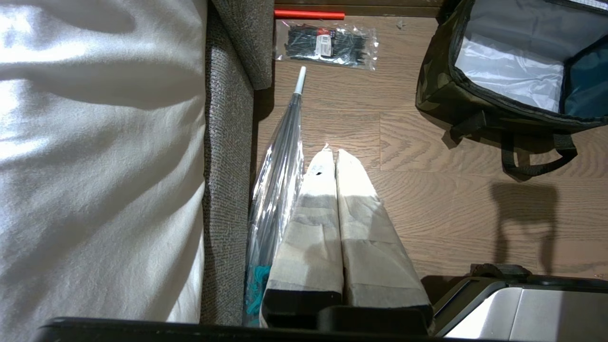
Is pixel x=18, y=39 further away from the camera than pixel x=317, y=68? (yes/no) no
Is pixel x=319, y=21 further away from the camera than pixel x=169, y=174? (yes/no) yes
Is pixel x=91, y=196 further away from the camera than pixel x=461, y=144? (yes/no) no
